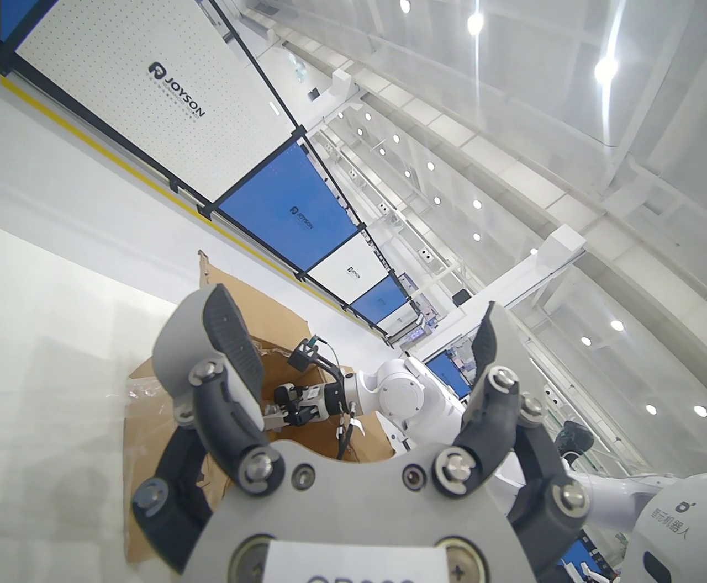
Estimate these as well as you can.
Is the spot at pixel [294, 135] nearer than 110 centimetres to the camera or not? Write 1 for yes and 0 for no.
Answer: 0
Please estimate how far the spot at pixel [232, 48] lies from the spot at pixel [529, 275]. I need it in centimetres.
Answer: Best guess: 499.5 centimetres.
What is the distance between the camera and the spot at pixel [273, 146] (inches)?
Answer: The spot at pixel [273, 146] sits about 87.8 inches away.
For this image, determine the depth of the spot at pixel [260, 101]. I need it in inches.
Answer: 76.4 inches, roughly.
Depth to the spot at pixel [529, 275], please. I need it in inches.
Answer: Around 179.6 inches.
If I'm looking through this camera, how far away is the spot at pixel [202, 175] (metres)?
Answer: The spot at pixel [202, 175] sits about 2.125 metres away.
